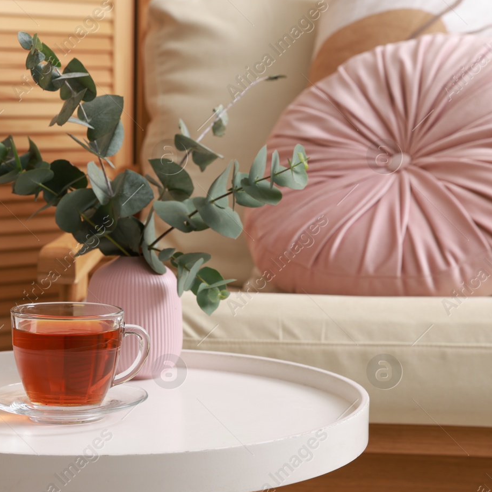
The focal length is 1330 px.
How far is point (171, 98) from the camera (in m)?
2.13
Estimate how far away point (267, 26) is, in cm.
211.1
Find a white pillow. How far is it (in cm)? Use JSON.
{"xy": [212, 76], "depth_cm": 210.9}
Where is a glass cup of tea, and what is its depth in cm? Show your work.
Pixel: (72, 352)
Edge pixels: (15, 350), (147, 353)
Size in pixels = √((147 - 15)² + (353 - 350)²) = 132 px
Physical size ≈ 12.1 cm
Distance from the camera = focal length × physical size / size in pixels = 1330 × 12.1 / 132 = 121.9 cm
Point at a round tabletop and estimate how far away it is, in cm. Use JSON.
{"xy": [108, 453], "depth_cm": 112.1}
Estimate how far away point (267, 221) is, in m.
1.77
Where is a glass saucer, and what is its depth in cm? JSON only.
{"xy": [64, 413], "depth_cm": 121.8}
